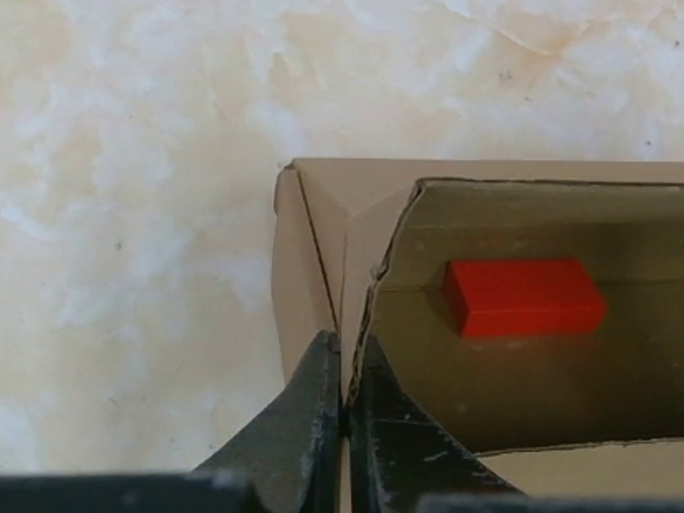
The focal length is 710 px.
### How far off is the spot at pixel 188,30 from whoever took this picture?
I'd say 26.6 cm.

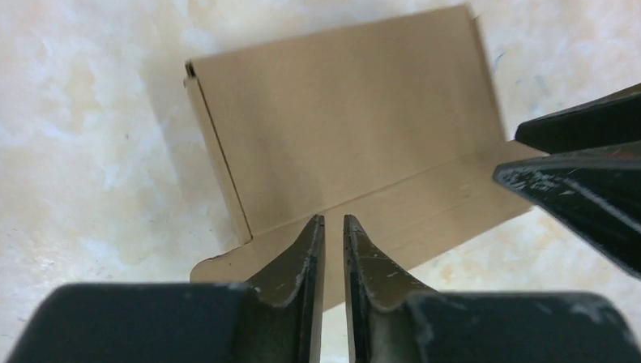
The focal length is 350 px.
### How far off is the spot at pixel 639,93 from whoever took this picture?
I'd say 15.2 cm.

